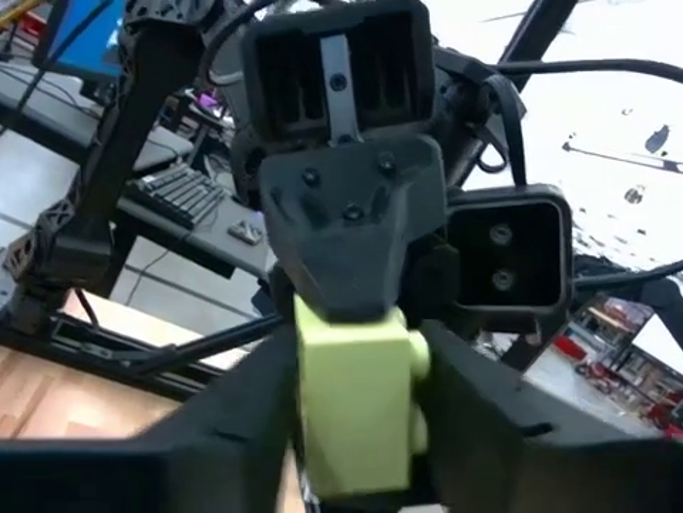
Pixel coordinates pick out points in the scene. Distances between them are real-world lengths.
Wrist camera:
Between pixel (649, 117) and pixel (285, 37), the distance is 4.42 m.
Between pixel (660, 379) and pixel (440, 394), the distance is 5.72 m.
Given pixel (676, 173) and pixel (660, 379), the farther one from the lens is pixel (660, 379).
The distance between the lens and pixel (285, 37) is 0.15 m.
Relative to the camera, pixel (649, 117) sits at a depth of 3.72 m.
When pixel (316, 425) and pixel (650, 386) are compared by camera distance, the farther is pixel (650, 386).
A straight line from pixel (316, 425) to pixel (650, 386) would be 5.72 m long.
In this image, the depth of pixel (440, 394) is roughly 0.08 m.
